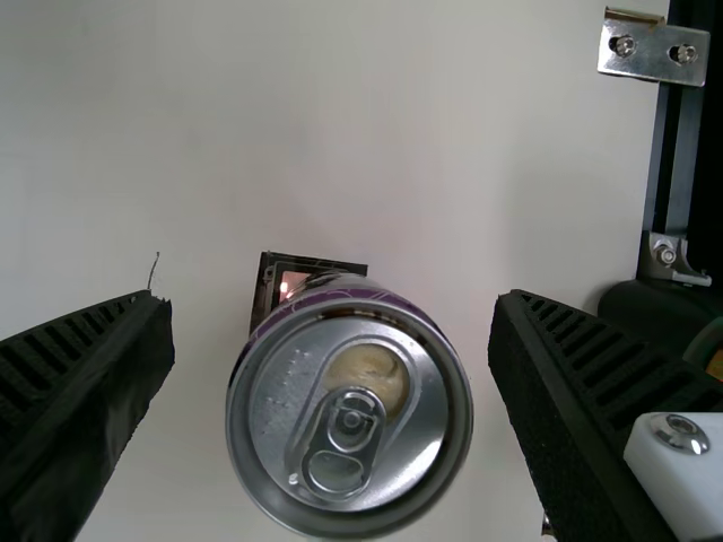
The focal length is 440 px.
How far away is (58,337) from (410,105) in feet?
0.684

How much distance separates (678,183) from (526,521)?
0.744 feet

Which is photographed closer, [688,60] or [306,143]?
[306,143]

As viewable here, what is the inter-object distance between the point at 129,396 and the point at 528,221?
226mm

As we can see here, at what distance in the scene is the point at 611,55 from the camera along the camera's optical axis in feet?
0.848

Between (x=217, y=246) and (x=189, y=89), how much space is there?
0.085 m

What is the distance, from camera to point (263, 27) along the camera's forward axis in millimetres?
238

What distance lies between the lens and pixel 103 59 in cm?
23.0

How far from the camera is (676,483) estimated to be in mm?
58

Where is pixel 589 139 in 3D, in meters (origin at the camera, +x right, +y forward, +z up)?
(0.134, 0.258, 0.074)

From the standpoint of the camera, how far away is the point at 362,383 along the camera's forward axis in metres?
0.098

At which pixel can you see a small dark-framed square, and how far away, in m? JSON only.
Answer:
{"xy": [266, 282], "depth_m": 0.243}

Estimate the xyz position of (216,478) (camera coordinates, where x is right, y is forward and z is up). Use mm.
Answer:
(-81, 243, -119)

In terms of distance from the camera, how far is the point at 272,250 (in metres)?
0.243

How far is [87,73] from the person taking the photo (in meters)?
0.230

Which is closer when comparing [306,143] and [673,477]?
[673,477]

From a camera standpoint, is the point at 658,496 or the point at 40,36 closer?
the point at 658,496

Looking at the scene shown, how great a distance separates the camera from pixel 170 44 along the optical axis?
0.233 meters
